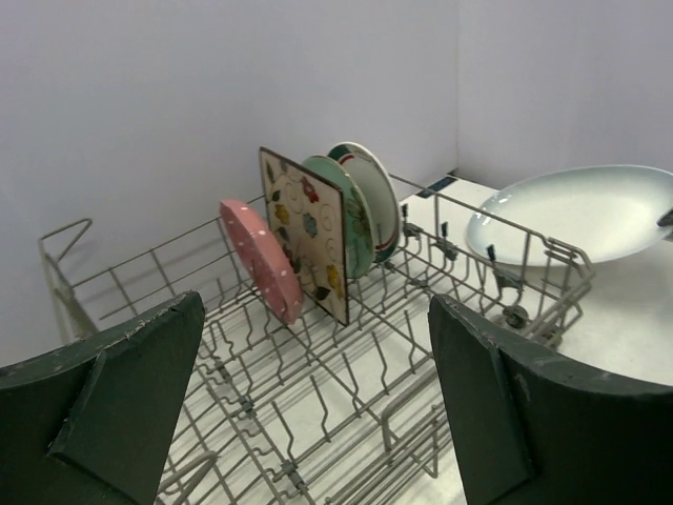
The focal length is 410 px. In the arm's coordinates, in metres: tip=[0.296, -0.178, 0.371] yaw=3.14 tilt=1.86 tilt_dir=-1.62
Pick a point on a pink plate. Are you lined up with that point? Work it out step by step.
Pink plate: at (263, 257)
Spot straight below the gripper: below the image
Gap right in the image ≈ -0.104 m
Gap up in the image ≈ 0.292 m
Image right, in the arm's axes = (cos(yaw), sin(yaw)) = (cos(3.14), sin(3.14)) = (-1.000, 0.002)
Image up, in the arm's axes = (-sin(yaw), cos(yaw)) = (-0.002, -1.000)
Move = gap right × image right + gap up × image up = -0.104 × (-1.000, 0.002) + 0.292 × (-0.002, -1.000) = (0.103, -0.292) m
Target = tip + move = (0.296, -0.178) + (0.103, -0.292) = (0.399, -0.470) m
Length of the move = √(0.103² + (-0.292)²) = 0.310 m
Lined up (within 0.02 m)? 0.310 ≥ 0.02, so no
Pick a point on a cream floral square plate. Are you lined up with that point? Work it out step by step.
Cream floral square plate: at (305, 204)
Spot straight below the gripper: below the image
Gap right in the image ≈ -0.056 m
Gap up in the image ≈ 0.385 m
Image right, in the arm's axes = (cos(yaw), sin(yaw)) = (cos(3.14), sin(3.14)) = (-1.000, 0.002)
Image up, in the arm's axes = (-sin(yaw), cos(yaw)) = (-0.002, -1.000)
Move = gap right × image right + gap up × image up = -0.056 × (-1.000, 0.002) + 0.385 × (-0.002, -1.000) = (0.055, -0.385) m
Target = tip + move = (0.296, -0.178) + (0.055, -0.385) = (0.351, -0.563) m
Length of the move = √(0.055² + (-0.385)²) = 0.389 m
Lined up (within 0.02 m)? 0.389 ≥ 0.02, so no
